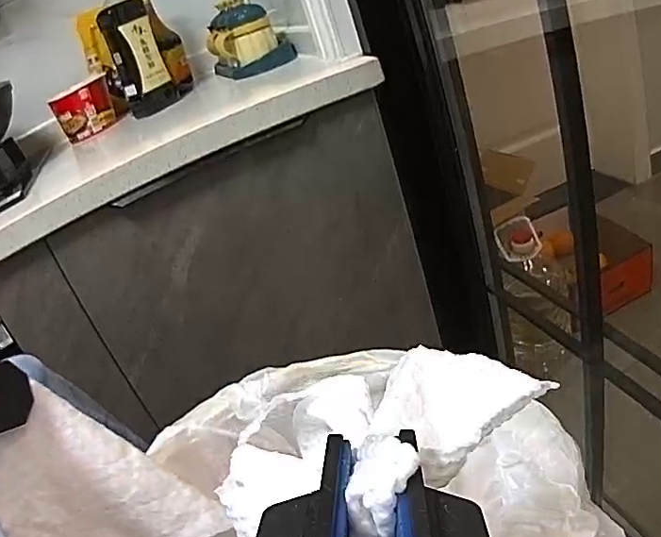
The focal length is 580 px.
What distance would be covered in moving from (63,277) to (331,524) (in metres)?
0.778

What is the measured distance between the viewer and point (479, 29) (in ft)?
2.074

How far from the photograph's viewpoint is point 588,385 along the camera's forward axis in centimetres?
72.5

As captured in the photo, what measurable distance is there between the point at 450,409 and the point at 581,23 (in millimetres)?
455

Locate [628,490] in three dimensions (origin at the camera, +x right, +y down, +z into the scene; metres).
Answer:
(0.429, 0.317, 0.723)

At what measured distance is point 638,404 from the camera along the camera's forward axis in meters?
0.631

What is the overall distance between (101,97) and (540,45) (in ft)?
2.757

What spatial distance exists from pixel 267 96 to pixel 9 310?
18.75 inches

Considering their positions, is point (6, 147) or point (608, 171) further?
point (6, 147)

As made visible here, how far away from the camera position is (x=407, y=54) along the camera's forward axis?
0.781 metres

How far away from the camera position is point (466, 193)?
0.799m

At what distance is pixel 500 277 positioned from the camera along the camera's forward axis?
86.2 cm

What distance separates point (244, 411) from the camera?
35.7 centimetres

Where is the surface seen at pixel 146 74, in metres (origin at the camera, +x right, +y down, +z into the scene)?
(-0.330, -0.348, 0.970)

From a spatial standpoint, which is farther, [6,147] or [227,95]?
[6,147]

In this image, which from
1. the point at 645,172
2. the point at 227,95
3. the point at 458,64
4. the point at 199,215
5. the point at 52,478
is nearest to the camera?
the point at 52,478

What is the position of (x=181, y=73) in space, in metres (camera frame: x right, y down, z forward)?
(-0.291, -0.380, 1.069)

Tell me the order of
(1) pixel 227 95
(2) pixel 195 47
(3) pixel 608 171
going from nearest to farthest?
(3) pixel 608 171 < (1) pixel 227 95 < (2) pixel 195 47

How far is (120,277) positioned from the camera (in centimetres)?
79.8

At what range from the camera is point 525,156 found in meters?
0.662

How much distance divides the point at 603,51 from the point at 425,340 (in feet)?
2.218

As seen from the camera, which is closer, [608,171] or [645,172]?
[645,172]

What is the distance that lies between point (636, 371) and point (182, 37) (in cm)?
112.8
